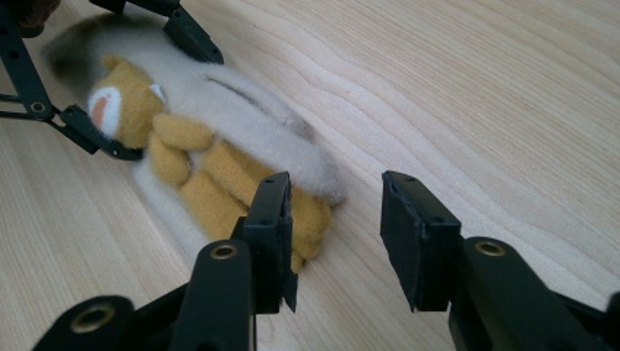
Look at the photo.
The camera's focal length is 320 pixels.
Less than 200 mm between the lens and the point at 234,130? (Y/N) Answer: Y
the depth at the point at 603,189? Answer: The camera is separated from the point at 603,189 by 153 mm.
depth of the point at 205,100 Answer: In this image, the depth of the point at 205,100 is roughly 155 mm.
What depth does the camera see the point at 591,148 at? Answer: The estimated depth of the point at 591,148 from the camera is 162 mm.
